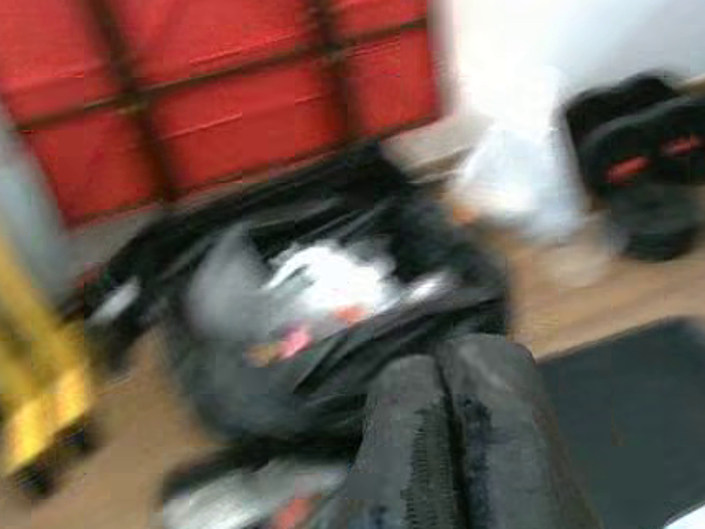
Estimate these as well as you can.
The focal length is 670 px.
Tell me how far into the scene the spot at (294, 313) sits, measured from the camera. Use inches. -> 41.4
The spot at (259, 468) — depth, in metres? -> 1.029
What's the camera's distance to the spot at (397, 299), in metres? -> 1.011
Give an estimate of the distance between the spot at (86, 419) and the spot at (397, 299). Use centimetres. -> 55.8
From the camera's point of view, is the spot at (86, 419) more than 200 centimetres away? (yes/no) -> no
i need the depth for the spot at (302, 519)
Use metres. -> 0.947
